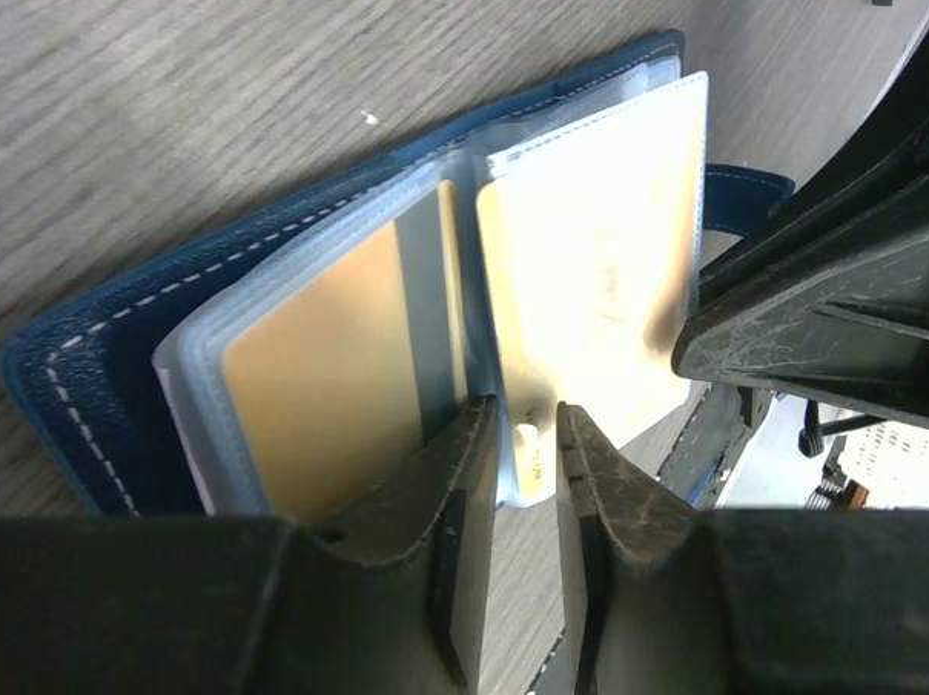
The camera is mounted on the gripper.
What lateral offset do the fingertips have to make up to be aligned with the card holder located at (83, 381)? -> Left: 2.0 inches
